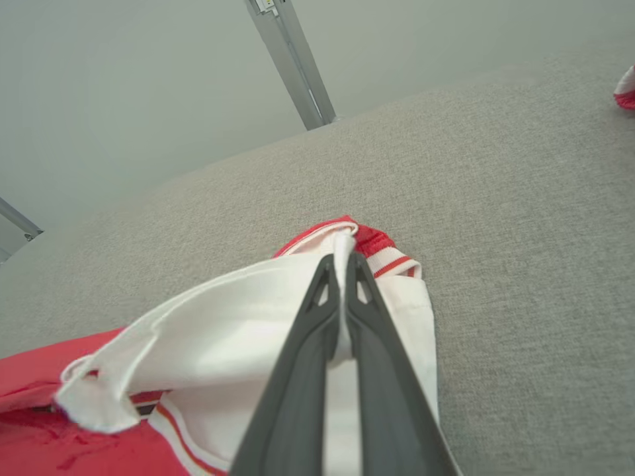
The spot at 609,291 has a depth from the camera of 138 mm.
The segment joining the spot at 408,168 and the spot at 34,320 has a length of 393 mm.
Along the camera's viewing axis, the spot at 469,270 is 173 mm out.
When the spot at 7,160 and the spot at 408,168 are compared by camera distance, the farther is the spot at 7,160.
Compared with the spot at 34,320, the spot at 107,172 is farther from the lens by 532 mm.
Measured from the camera, the spot at 28,51 is 658 mm away.
The spot at 609,291 and the spot at 28,51 sit about 980 mm from each other.
